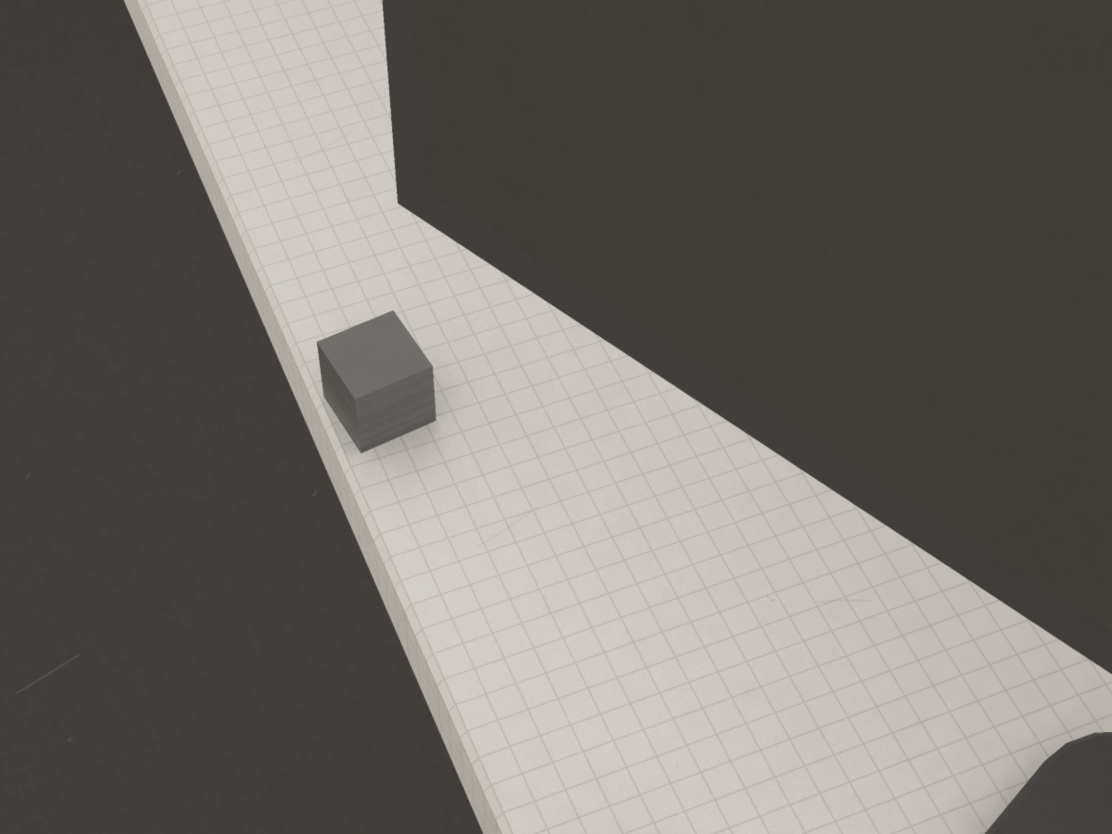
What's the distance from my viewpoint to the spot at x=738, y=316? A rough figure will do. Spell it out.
thirty-five centimetres
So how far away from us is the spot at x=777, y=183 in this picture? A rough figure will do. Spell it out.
thirty-two centimetres
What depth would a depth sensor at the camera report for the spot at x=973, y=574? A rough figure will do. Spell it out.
thirty-five centimetres
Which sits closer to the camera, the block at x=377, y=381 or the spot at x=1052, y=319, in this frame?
the spot at x=1052, y=319
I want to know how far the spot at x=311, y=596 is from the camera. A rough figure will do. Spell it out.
one hundred thirty-seven centimetres
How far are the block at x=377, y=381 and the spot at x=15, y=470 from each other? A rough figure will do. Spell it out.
ninety-six centimetres
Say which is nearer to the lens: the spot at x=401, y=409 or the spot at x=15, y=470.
the spot at x=401, y=409
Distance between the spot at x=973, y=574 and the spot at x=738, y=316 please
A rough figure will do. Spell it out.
six centimetres
